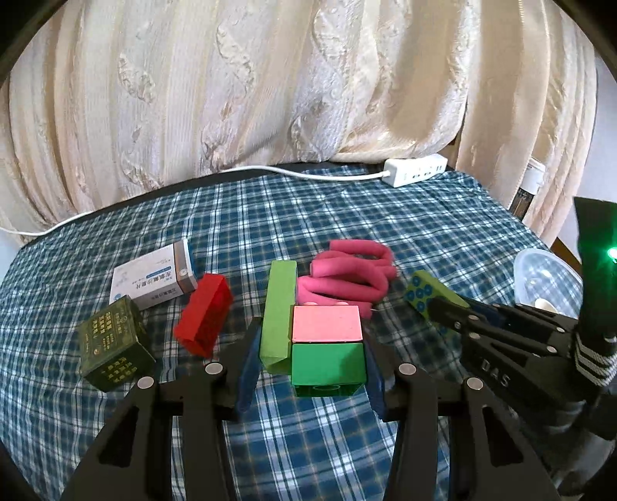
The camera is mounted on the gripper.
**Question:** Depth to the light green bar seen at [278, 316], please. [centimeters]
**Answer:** About 11.0 centimeters.

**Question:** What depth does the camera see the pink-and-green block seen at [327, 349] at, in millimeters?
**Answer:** About 98 millimeters.

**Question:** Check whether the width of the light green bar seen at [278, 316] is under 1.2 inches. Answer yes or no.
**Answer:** Yes.

